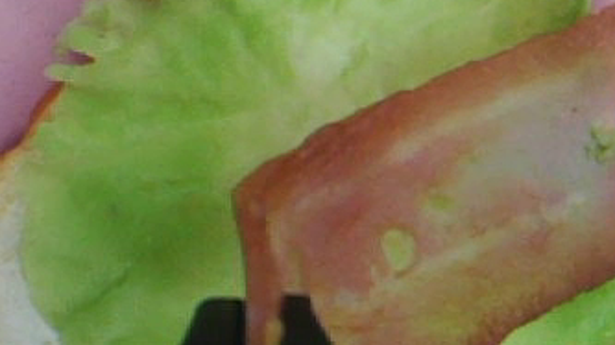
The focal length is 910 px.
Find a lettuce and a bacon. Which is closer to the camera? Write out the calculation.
Lettuce: at (261, 21), depth ≈ 16.6 cm
Bacon: at (438, 218), depth ≈ 12.9 cm
Comparison: 12.9 < 16.6
Closer to the camera: bacon
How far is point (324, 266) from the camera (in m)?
0.125
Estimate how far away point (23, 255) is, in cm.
16.2
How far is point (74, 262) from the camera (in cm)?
15.8
